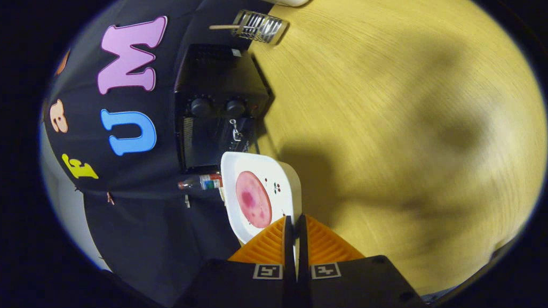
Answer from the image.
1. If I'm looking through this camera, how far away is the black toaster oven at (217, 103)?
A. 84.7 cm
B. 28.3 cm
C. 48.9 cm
B
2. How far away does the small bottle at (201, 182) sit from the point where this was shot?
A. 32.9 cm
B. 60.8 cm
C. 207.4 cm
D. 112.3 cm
B
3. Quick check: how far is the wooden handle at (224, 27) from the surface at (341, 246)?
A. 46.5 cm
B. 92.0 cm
A
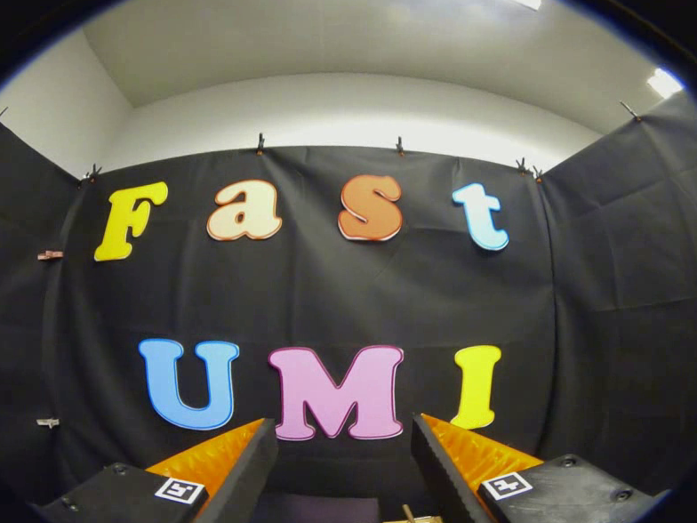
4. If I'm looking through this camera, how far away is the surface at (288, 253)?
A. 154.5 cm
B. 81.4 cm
B
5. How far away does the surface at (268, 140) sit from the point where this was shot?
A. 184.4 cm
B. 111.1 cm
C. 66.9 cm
B
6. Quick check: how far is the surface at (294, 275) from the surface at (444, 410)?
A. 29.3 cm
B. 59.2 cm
B
